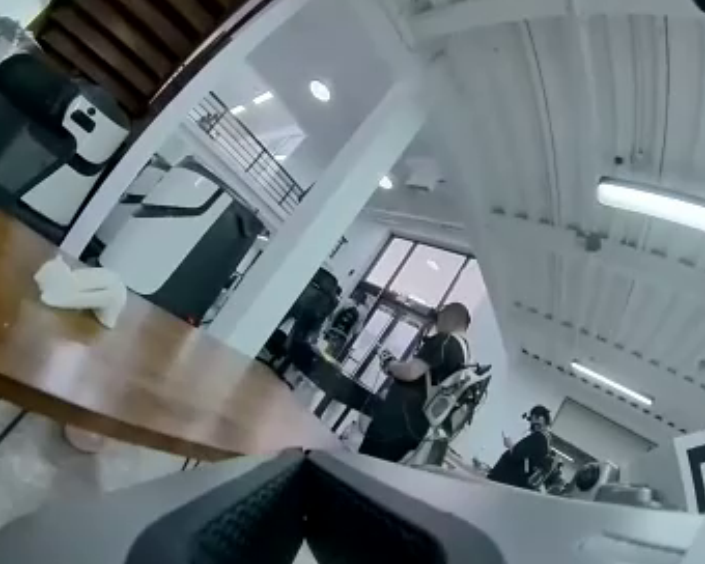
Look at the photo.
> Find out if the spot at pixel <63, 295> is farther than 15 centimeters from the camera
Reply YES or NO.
YES
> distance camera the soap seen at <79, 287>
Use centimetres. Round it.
39 centimeters
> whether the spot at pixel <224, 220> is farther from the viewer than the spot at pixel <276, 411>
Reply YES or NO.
YES
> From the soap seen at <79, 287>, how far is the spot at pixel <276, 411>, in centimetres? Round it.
50 centimeters
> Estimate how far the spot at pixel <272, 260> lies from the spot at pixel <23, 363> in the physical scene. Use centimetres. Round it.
140 centimeters
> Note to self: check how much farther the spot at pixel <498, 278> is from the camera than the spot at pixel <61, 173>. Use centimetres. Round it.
245 centimeters
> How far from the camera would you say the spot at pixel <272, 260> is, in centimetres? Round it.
159 centimeters
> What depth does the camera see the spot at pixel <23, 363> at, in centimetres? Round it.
21 centimeters
